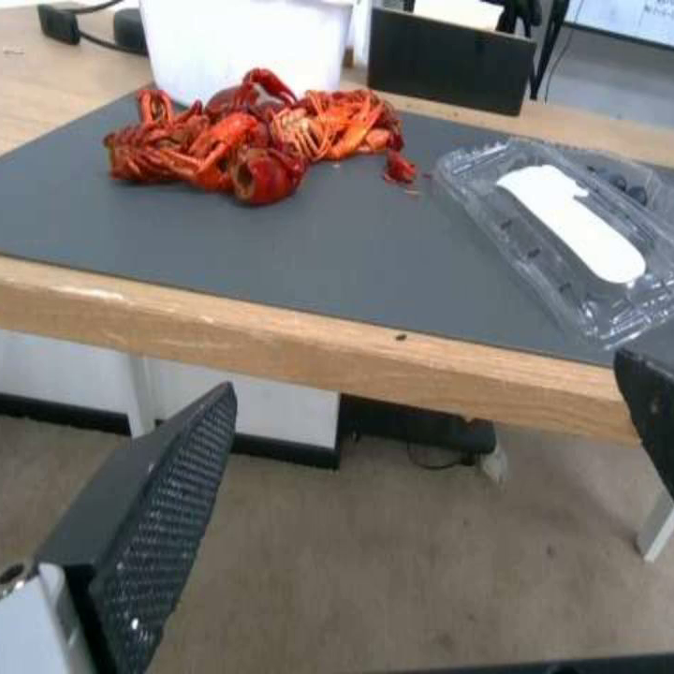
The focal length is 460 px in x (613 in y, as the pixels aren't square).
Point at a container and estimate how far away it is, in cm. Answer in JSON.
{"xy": [205, 43], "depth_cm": 39.3}
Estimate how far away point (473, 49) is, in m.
0.622
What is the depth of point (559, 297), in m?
0.279
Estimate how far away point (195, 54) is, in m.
0.400
